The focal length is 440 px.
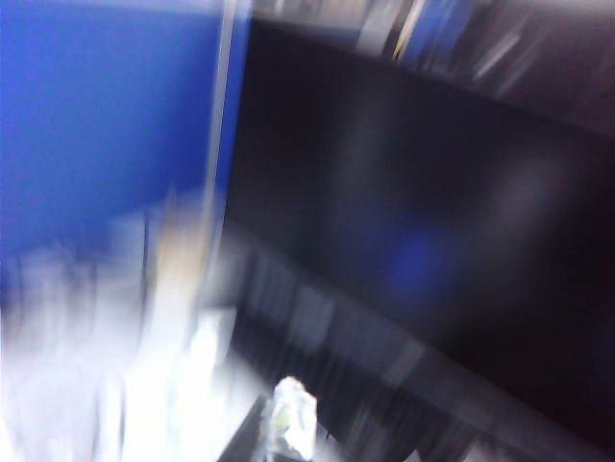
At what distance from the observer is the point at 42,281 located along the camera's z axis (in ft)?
2.39

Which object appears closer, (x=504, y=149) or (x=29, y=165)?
(x=504, y=149)

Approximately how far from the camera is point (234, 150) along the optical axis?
1.839 feet

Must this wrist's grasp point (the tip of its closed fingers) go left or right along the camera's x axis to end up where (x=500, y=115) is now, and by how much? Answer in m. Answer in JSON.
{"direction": "right", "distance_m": 0.179}

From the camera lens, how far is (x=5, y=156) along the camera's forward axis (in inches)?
23.01

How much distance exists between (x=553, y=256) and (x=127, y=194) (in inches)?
26.47

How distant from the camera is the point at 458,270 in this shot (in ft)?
1.59

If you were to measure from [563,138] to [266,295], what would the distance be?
1.688ft

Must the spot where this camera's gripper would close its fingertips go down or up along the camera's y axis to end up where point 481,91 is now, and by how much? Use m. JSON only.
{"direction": "up", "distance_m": 0.162}

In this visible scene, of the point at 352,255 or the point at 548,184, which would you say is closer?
the point at 548,184

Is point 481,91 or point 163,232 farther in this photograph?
point 163,232

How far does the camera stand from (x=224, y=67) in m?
0.80

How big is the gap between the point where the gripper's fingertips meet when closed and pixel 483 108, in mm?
379

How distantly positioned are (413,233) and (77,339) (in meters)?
0.52

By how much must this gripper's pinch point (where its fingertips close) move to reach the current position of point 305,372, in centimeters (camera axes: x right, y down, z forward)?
(-0.3, 17.3, 54.5)

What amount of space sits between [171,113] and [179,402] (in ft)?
1.56

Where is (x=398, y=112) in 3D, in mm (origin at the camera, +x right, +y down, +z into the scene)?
(86, -118, 441)

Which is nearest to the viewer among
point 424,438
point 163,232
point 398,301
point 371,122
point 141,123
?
point 371,122

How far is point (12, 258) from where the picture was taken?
2.191ft

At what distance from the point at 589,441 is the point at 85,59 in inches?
31.06

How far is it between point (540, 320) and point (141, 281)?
0.60 metres

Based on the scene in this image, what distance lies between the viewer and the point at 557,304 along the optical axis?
449 mm

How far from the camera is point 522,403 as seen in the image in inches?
20.17

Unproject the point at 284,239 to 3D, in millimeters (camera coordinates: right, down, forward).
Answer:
(-37, 13, 581)

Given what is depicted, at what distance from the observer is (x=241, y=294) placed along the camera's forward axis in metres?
0.75

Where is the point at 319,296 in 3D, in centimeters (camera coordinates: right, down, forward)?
(0.9, 9.1, 59.2)

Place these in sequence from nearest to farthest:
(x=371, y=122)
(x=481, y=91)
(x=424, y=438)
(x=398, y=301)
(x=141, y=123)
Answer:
(x=481, y=91), (x=371, y=122), (x=398, y=301), (x=424, y=438), (x=141, y=123)
